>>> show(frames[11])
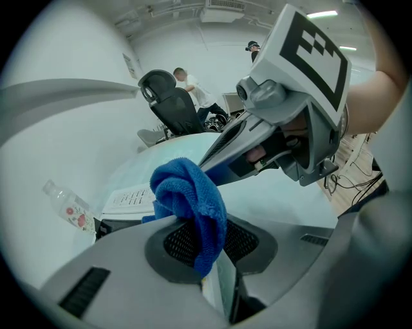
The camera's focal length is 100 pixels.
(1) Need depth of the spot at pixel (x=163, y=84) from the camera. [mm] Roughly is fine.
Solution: 444 millimetres.
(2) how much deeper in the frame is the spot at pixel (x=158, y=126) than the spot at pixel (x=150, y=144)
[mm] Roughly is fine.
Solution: 1032 millimetres.
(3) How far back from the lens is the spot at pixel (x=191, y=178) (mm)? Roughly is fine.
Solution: 77 millimetres.
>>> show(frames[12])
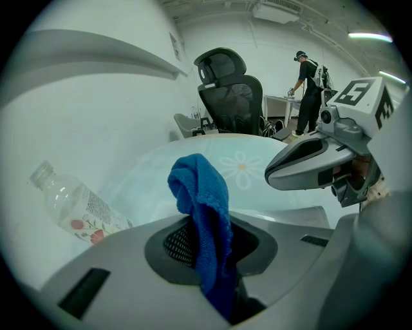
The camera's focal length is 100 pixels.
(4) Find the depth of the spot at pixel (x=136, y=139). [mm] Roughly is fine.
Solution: 644 millimetres.
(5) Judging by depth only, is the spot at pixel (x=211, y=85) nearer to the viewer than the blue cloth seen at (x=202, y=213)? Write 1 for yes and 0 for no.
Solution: 0
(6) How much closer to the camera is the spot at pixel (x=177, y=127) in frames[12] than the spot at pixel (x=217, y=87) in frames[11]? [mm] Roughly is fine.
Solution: 882 millimetres.
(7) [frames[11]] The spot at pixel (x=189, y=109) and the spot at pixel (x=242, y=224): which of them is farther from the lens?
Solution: The spot at pixel (x=189, y=109).
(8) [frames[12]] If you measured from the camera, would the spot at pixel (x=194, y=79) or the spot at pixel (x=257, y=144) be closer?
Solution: The spot at pixel (x=257, y=144).
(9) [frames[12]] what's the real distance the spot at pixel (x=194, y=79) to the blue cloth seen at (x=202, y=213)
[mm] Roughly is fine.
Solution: 2788 millimetres.
